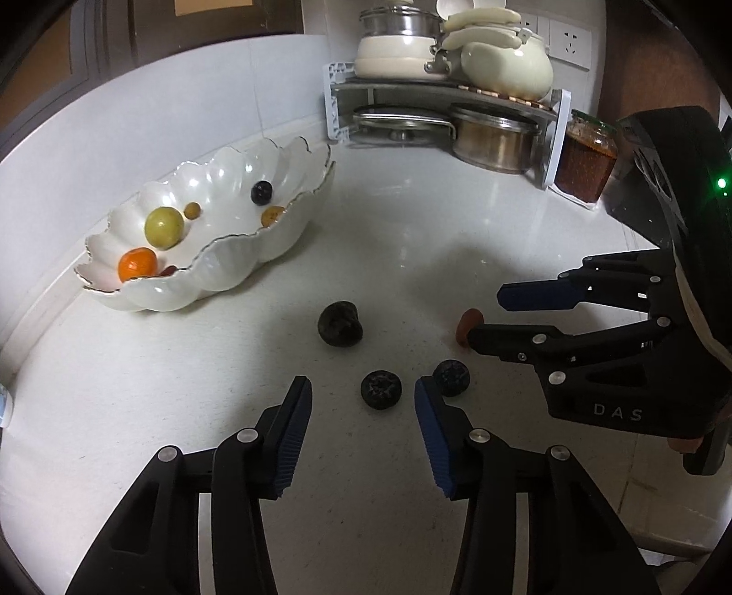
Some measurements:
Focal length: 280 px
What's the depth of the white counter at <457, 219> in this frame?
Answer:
The white counter sits about 27.6 cm away.
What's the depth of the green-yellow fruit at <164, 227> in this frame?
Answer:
The green-yellow fruit at <164, 227> sits about 23.5 cm away.
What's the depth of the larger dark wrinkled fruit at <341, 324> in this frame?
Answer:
The larger dark wrinkled fruit at <341, 324> sits about 16.6 cm away.
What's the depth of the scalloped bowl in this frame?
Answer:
The scalloped bowl sits about 19.3 cm away.
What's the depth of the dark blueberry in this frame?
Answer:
The dark blueberry sits about 14.5 cm away.
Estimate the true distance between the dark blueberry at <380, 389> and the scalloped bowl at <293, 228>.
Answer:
Looks like 12.7 cm.
